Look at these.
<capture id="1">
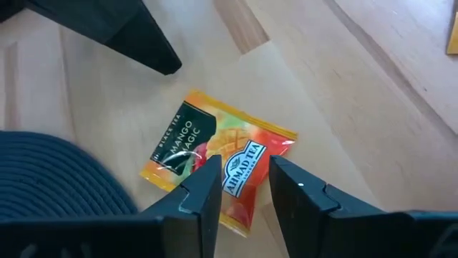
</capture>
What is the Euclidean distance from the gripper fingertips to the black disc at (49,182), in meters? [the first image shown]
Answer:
It's 0.143 m.
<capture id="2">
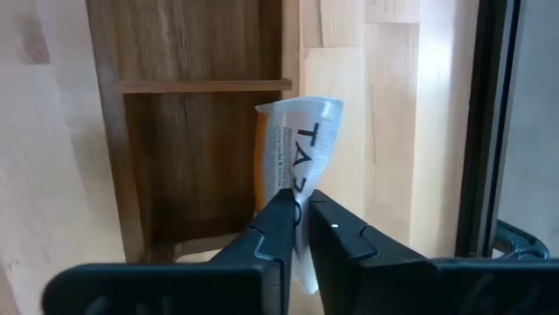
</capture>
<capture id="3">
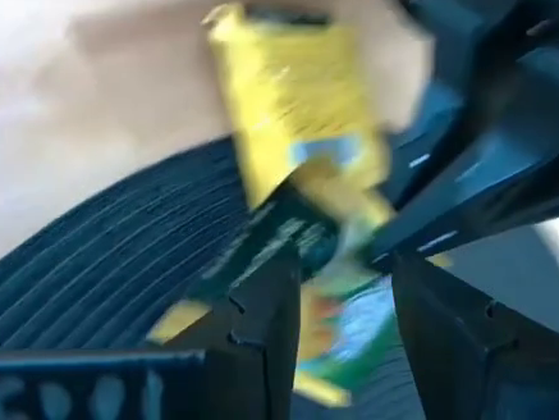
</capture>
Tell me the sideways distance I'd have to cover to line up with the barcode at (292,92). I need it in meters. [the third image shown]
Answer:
It's 0.019 m left.
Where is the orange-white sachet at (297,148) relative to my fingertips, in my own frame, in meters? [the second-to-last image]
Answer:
Move 0.004 m left, 0.023 m up and 0.002 m back.
